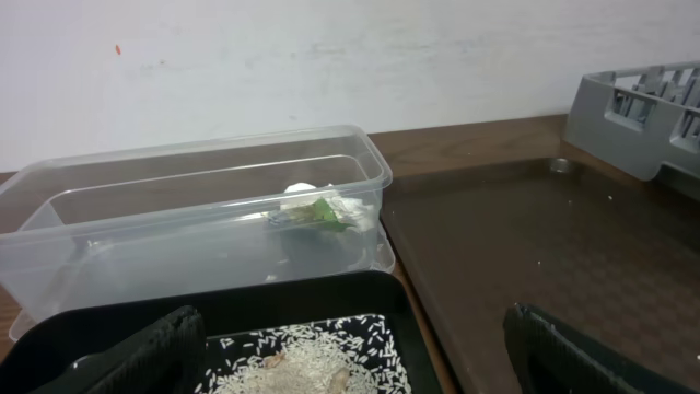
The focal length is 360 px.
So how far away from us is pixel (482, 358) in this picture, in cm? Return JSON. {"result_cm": 25.5}
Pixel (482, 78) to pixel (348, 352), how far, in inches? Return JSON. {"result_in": 20.4}
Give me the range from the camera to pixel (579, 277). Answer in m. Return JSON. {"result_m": 0.317}
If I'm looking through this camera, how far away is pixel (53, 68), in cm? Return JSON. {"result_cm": 48.1}
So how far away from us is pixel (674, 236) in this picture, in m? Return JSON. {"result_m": 0.358}
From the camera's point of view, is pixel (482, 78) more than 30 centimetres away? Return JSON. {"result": true}
